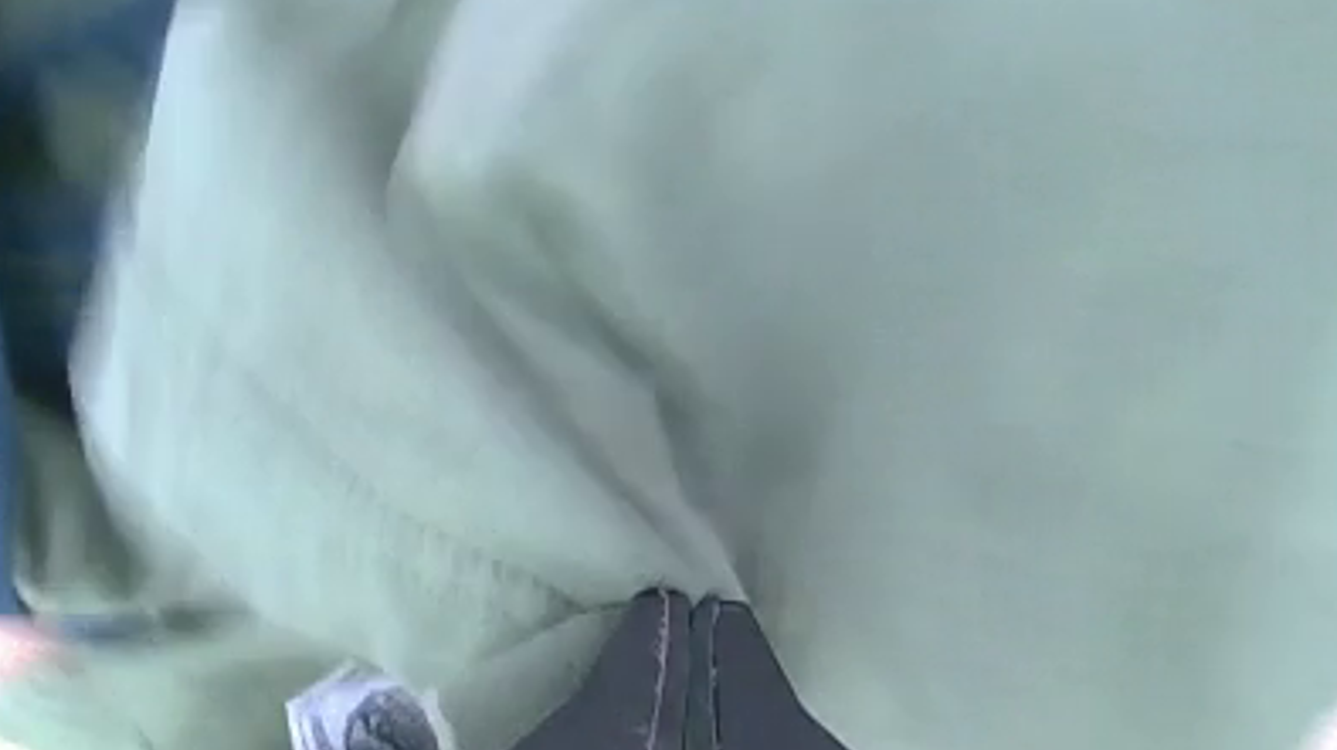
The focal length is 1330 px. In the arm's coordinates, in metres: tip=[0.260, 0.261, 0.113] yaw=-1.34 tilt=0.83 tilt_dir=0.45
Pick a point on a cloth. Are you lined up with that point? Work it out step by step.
Cloth: at (1023, 174)
Where the gripper would land if lowered straight down: (812, 548)
Gap right in the image ≈ 0.035 m
Gap up in the image ≈ 0.064 m
Image right, in the arm's axes = (cos(yaw), sin(yaw)) = (cos(-1.34), sin(-1.34)) = (0.229, -0.973)
Image up, in the arm's axes = (-sin(yaw), cos(yaw)) = (0.973, 0.229)
Move = gap right × image right + gap up × image up = 0.035 × (0.229, -0.973) + 0.064 × (0.973, 0.229) = (0.070, -0.019) m
Goal = tip + move = (0.260, 0.261) + (0.070, -0.019) = (0.330, 0.242) m
Length of the move = √(0.070² + (-0.019)²) = 0.073 m
Lined up (within 0.02 m)? 0.073 ≥ 0.02, so no
